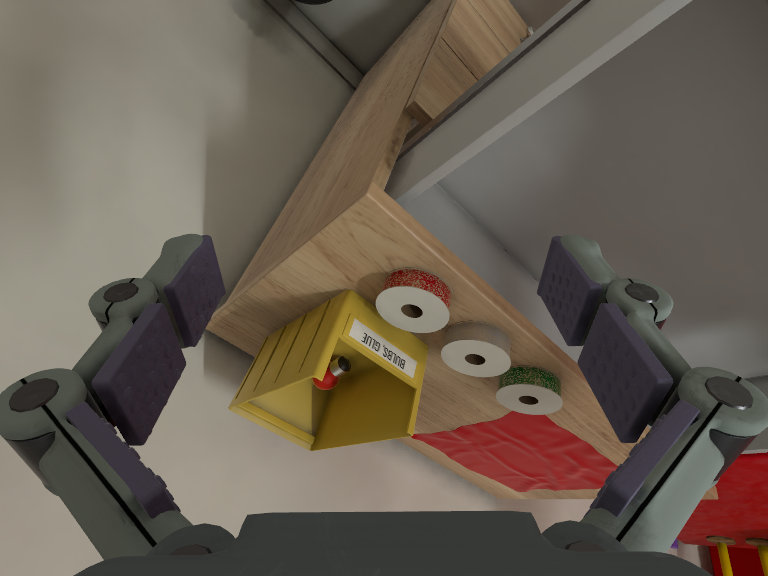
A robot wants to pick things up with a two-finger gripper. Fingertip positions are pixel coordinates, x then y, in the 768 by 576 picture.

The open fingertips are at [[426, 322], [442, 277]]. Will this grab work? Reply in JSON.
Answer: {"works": true}

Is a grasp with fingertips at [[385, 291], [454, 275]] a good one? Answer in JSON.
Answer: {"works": false, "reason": "finger_hits_object"}

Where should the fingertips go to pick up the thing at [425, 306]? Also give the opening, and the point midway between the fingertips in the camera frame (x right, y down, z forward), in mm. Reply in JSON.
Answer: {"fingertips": [[377, 290], [454, 306]], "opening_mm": 90, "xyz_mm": [36, 12, 489]}

